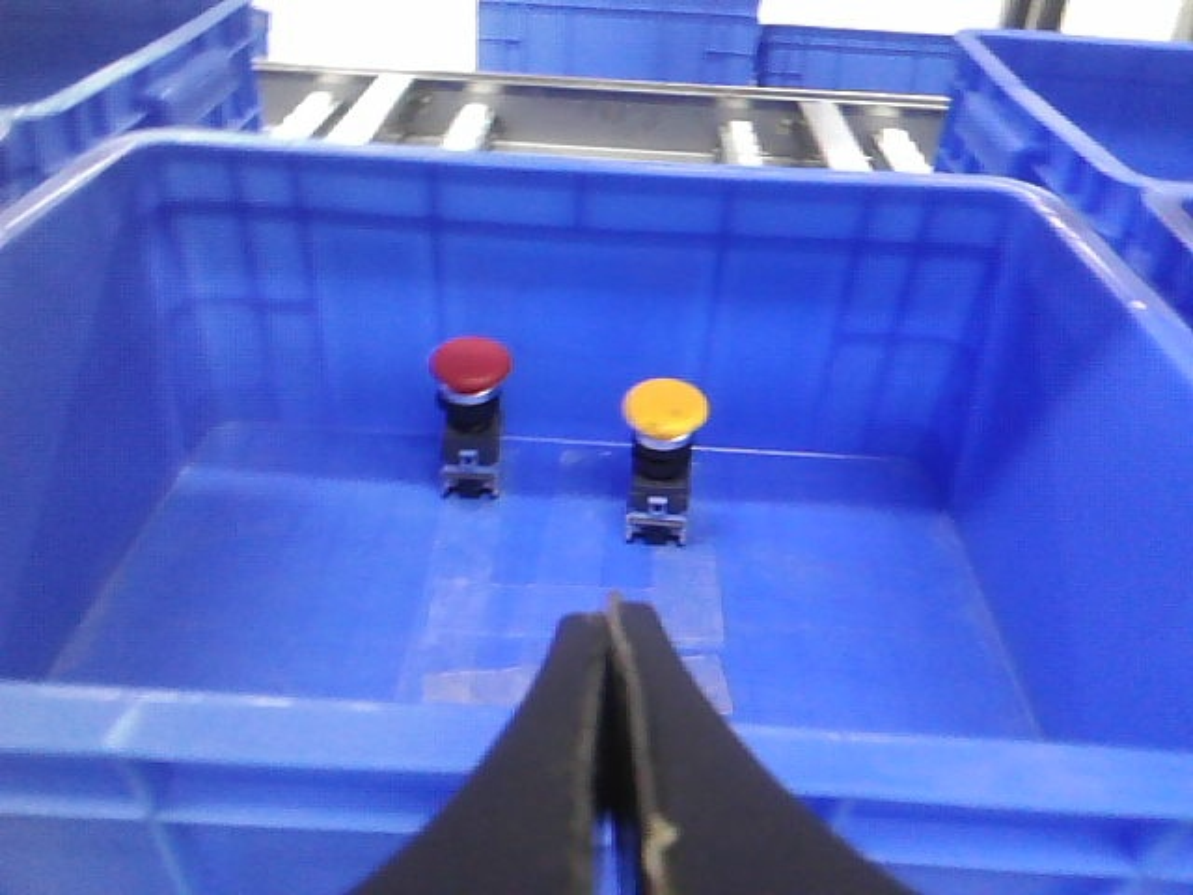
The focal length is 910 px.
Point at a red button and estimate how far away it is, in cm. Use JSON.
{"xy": [468, 364], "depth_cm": 40.9}
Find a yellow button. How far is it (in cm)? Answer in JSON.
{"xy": [666, 407], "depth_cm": 39.1}
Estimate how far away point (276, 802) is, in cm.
18.8
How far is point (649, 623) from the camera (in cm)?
10.9
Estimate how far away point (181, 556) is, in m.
0.405
